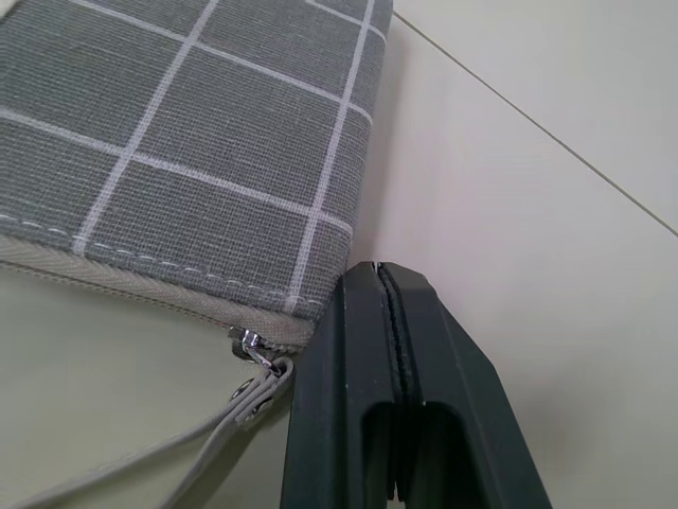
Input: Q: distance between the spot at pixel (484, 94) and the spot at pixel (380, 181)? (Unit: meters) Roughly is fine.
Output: 0.07 meters
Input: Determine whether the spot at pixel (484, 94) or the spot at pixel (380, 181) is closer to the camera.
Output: the spot at pixel (380, 181)
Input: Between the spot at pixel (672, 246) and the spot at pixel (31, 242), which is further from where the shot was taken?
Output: the spot at pixel (672, 246)
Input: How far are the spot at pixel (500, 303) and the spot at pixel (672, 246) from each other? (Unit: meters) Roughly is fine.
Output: 0.08 meters
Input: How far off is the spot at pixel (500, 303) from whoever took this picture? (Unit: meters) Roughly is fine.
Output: 0.11 meters
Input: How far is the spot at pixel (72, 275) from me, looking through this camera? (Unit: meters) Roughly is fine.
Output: 0.08 meters
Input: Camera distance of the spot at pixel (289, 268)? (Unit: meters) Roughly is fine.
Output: 0.08 meters
